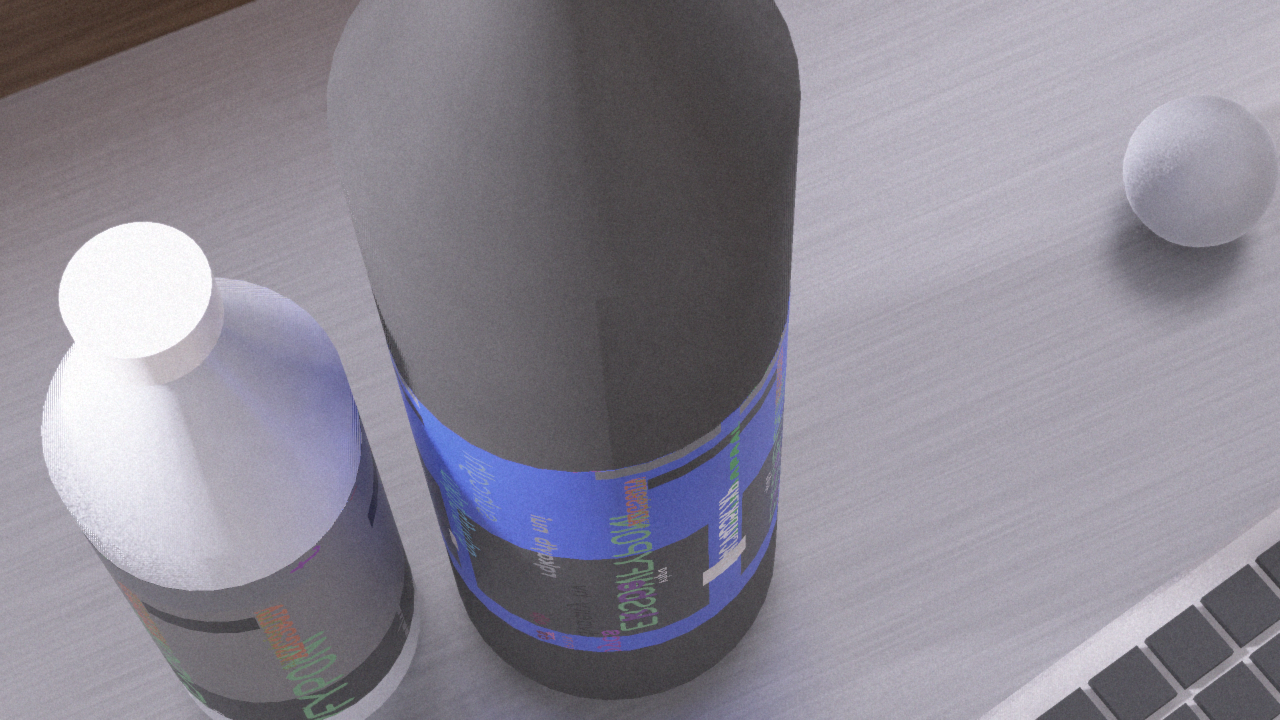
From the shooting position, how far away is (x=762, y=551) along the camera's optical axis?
60.5 cm

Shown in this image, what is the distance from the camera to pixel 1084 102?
71.1 centimetres

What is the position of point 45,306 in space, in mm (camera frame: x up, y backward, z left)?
(15, -692, 171)

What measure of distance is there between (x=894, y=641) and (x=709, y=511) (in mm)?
122

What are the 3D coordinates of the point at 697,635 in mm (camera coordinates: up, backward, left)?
(-70, -608, -15)

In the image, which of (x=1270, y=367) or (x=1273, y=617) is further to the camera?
(x=1270, y=367)

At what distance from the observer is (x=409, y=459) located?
0.668 meters

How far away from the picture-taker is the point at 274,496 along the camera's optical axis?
50.8 cm

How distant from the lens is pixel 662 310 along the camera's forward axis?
43.8cm

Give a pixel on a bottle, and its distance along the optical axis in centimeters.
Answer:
[227,483], 50.1 centimeters

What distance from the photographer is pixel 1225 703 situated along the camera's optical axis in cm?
61.3

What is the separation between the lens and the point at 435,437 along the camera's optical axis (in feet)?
1.691

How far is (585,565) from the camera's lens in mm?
545

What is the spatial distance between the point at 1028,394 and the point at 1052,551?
0.154 ft

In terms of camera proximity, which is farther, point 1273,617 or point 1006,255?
point 1006,255

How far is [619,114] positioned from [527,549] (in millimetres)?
163

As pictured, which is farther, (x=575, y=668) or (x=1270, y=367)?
(x=1270, y=367)

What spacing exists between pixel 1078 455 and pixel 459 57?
310 millimetres
